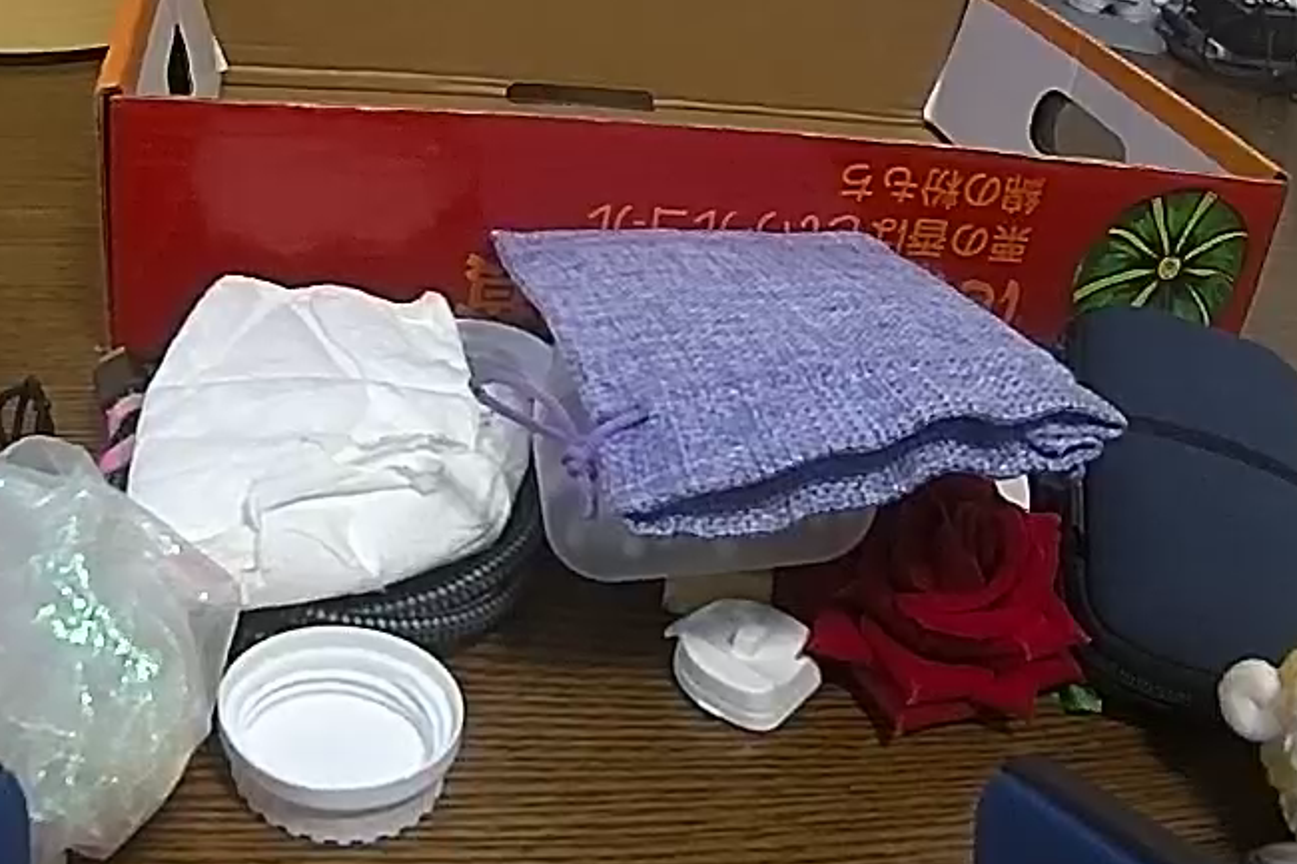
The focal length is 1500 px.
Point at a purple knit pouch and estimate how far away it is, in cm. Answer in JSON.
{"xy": [765, 380], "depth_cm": 26.0}
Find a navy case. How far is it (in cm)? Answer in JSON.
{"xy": [1196, 523], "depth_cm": 29.8}
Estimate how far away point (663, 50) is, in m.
0.58
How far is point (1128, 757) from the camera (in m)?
0.27
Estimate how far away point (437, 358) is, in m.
0.33
